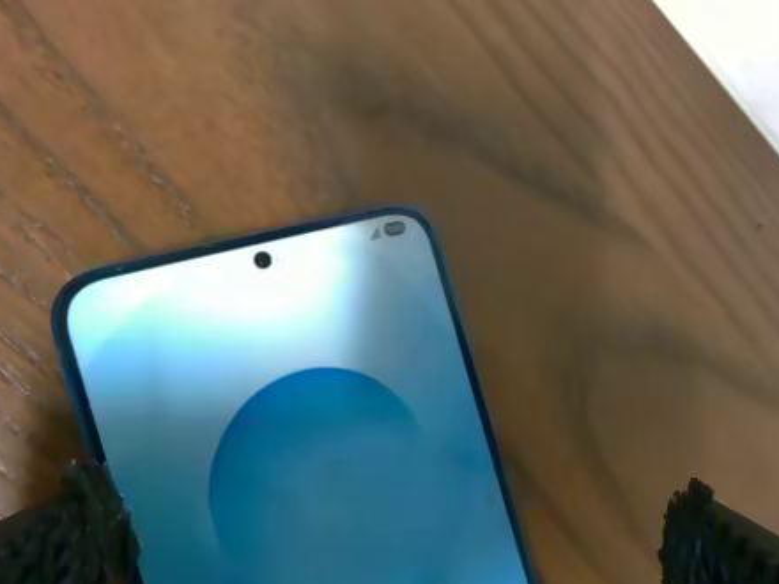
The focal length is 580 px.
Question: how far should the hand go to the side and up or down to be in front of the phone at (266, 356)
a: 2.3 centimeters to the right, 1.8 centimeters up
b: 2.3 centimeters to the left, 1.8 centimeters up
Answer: b

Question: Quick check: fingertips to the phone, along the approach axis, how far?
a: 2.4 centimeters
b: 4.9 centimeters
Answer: a

